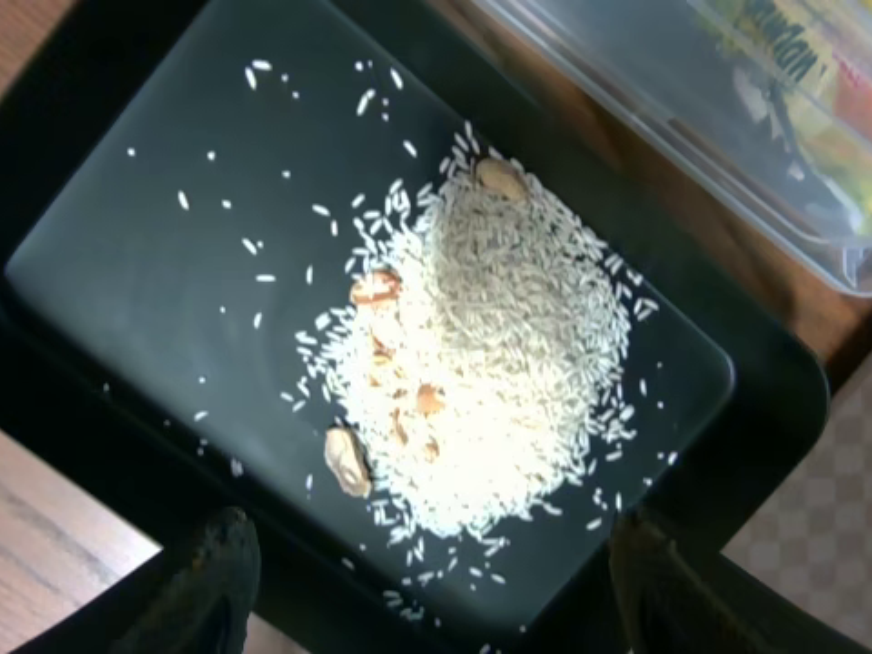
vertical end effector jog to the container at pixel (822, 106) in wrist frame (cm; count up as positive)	6
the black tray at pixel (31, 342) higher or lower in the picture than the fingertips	higher
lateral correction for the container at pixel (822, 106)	right
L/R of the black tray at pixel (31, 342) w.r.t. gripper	left
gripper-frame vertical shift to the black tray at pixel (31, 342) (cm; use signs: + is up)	-3
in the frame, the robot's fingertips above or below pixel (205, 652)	above
